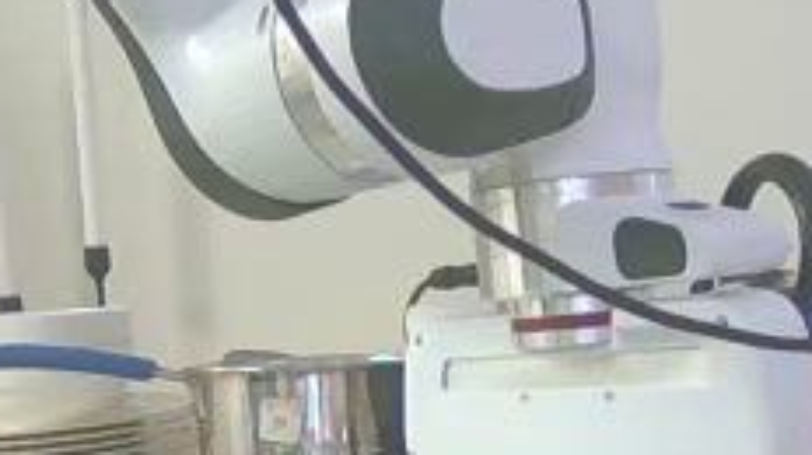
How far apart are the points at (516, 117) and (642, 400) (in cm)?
13.0
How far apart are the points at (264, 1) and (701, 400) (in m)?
0.226
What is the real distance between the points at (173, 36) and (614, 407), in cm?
23.1
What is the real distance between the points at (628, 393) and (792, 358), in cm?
6.8
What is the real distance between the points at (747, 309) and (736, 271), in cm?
1.6
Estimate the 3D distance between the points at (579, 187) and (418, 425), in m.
0.152
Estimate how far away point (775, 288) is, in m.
0.547
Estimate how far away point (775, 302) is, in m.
0.537
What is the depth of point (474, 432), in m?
0.624
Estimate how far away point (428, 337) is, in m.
0.635
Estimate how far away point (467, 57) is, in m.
0.480
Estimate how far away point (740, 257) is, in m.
0.526
